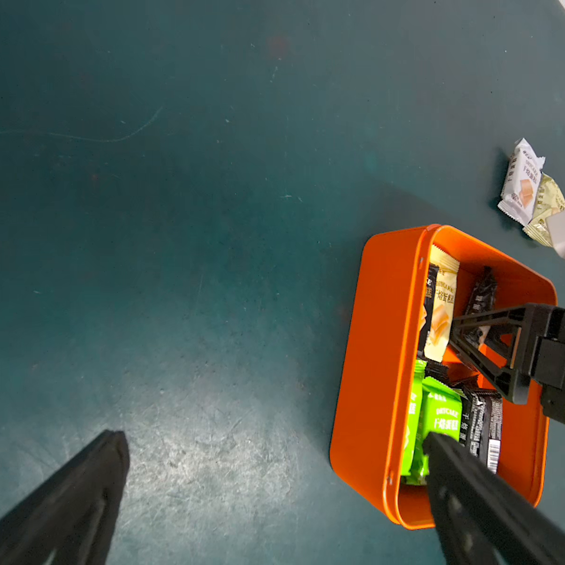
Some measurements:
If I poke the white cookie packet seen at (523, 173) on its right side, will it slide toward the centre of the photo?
Yes.
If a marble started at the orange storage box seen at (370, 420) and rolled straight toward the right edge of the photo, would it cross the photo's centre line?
No.
